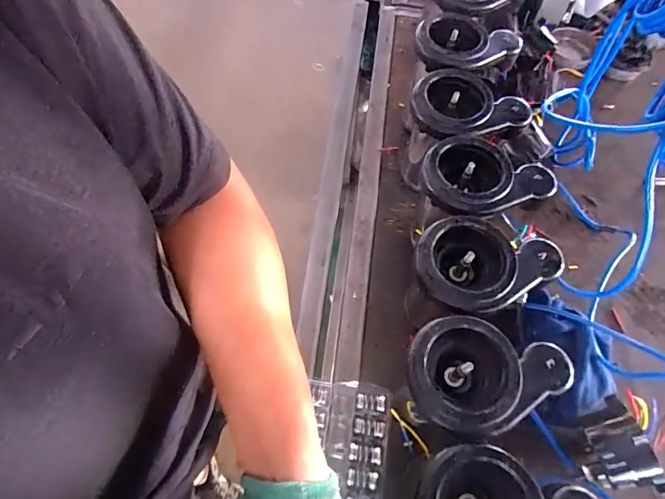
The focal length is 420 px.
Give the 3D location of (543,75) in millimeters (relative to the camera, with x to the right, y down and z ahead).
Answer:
(374, -309, 752)

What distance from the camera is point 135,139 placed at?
0.269 meters

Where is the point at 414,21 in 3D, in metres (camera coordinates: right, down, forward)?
(0.180, -0.505, 0.937)

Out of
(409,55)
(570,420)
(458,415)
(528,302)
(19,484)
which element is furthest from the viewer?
(409,55)

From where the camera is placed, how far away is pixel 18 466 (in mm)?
235

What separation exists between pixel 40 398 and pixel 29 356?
0.034 meters

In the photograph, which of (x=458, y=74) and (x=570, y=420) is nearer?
(x=570, y=420)

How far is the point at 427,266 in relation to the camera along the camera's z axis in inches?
19.08

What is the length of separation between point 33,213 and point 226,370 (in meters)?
0.190

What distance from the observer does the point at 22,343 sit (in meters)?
0.205

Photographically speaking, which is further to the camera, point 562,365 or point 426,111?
point 426,111

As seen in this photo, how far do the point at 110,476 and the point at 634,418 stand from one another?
0.553 m

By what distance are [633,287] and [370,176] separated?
1.559ft

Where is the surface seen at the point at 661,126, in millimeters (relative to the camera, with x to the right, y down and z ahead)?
(317, -119, 410)

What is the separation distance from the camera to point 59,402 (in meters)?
0.244

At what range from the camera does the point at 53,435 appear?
0.822ft

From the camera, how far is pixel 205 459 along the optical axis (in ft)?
1.528

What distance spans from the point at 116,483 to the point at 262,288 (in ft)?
0.595

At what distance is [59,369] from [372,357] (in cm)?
56.0

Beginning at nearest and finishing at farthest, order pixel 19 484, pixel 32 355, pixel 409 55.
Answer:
pixel 32 355 < pixel 19 484 < pixel 409 55

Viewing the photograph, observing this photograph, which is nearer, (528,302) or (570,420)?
(570,420)

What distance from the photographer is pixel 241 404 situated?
13.11 inches

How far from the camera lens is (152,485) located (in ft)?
1.200
